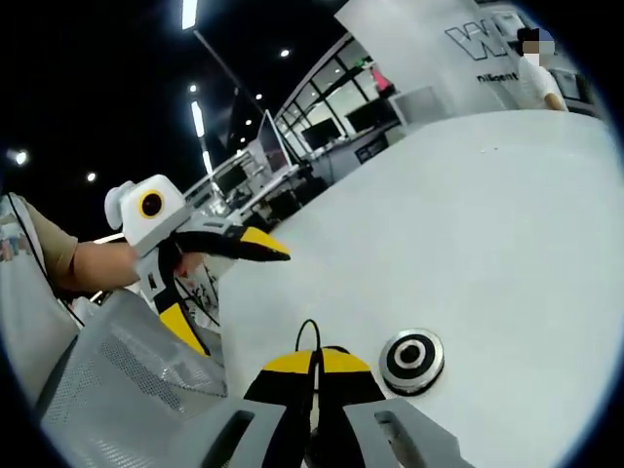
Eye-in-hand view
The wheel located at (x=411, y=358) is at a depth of 10 cm.
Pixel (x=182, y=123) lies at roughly 228 cm from the camera.
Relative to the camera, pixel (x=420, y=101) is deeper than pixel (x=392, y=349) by 104 cm.
